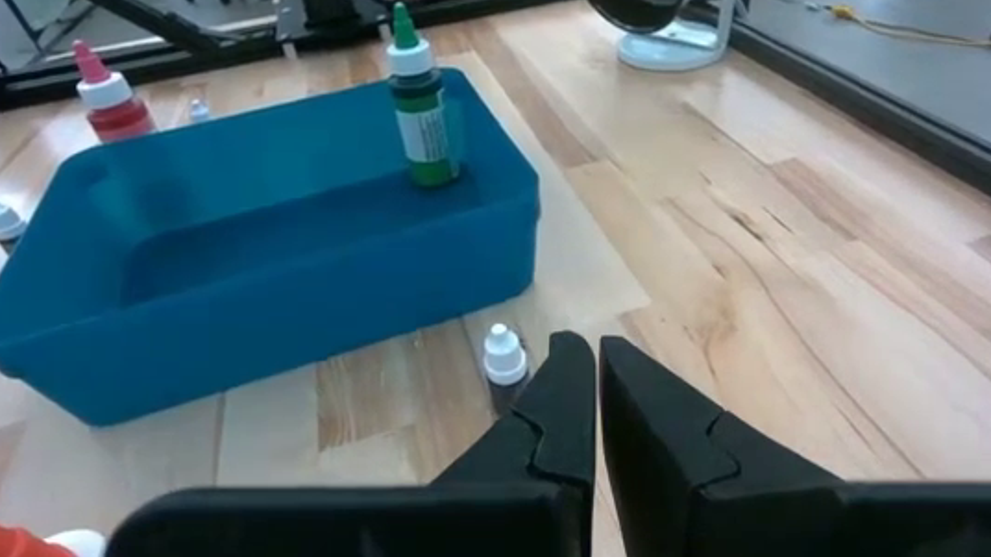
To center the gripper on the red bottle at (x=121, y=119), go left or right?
Aligning the TCP with the red bottle at (x=121, y=119) requires a shift to the left.
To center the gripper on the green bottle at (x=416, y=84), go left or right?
Aligning the TCP with the green bottle at (x=416, y=84) requires a shift to the left.
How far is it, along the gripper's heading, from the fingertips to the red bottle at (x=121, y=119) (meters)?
Counting only the direction the gripper points, the red bottle at (x=121, y=119) is ahead of the jaw tips by 0.303m.
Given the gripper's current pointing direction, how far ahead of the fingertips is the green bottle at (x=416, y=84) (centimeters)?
Along the tool axis, the green bottle at (x=416, y=84) sits beyond the tool tip by 29.4cm.
